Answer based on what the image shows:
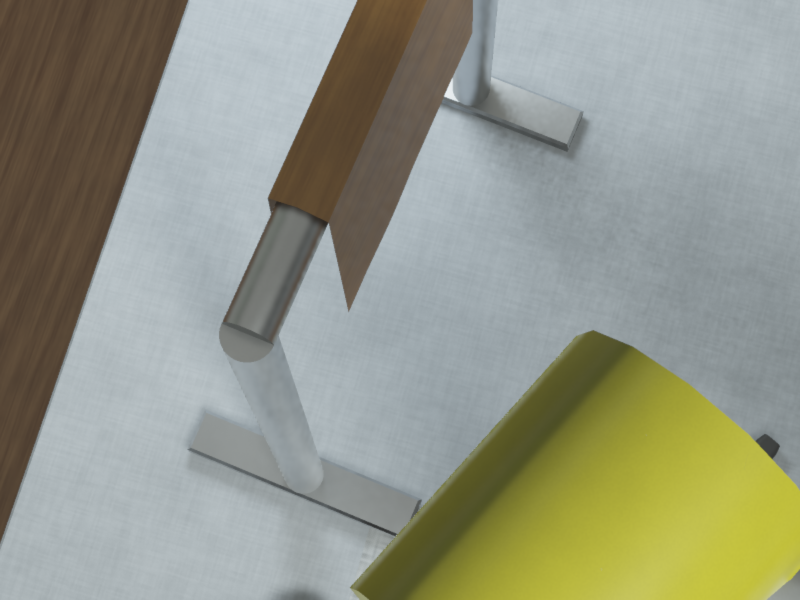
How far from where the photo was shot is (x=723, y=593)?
55.5cm

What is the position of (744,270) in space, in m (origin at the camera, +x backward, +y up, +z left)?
(-1.334, 0.021, -0.240)

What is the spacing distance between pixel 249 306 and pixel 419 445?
45.3cm

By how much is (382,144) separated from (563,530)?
42.5cm

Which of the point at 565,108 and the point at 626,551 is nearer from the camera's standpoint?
the point at 626,551

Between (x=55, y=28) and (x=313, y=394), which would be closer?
(x=313, y=394)

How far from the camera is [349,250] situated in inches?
38.20

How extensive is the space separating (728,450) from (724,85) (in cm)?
85.2

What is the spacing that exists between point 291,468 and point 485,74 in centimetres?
31.0

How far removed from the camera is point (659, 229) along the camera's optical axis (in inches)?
52.84

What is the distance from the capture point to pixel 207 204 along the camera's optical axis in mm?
1351

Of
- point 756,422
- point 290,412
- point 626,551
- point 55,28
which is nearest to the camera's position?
point 626,551

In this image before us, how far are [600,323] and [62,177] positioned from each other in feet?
3.583

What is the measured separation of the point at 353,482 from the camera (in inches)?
50.75

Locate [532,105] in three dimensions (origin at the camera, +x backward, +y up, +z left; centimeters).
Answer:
(-135.2, 13.8, -9.4)

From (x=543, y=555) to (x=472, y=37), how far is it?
0.726 m

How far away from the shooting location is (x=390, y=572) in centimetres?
56.6

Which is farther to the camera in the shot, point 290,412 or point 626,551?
point 290,412

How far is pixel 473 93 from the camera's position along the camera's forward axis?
52.31 inches

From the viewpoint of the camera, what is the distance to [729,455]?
55.0 cm

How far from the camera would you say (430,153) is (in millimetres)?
1358

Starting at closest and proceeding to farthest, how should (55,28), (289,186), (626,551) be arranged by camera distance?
(626,551), (289,186), (55,28)

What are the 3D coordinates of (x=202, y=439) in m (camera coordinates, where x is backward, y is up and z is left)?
(-1.297, -0.095, 0.134)
